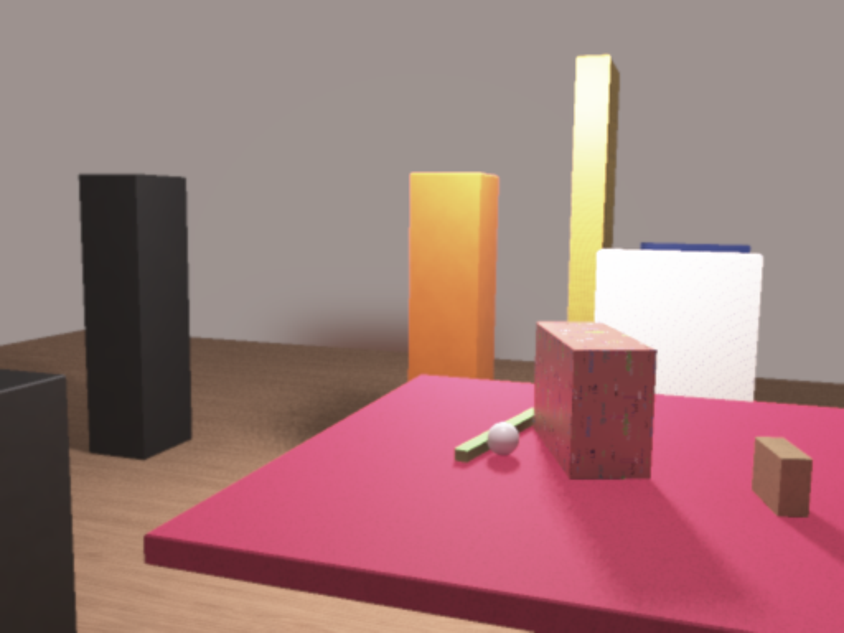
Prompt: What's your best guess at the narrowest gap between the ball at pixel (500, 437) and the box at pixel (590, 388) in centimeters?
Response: 4.1

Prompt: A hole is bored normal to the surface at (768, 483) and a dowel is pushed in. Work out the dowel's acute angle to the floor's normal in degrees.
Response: 90

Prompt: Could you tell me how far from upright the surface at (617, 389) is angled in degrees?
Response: 0

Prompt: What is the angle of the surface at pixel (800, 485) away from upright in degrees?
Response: 0

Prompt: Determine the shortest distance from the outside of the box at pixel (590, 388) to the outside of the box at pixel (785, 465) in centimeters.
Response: 10.6

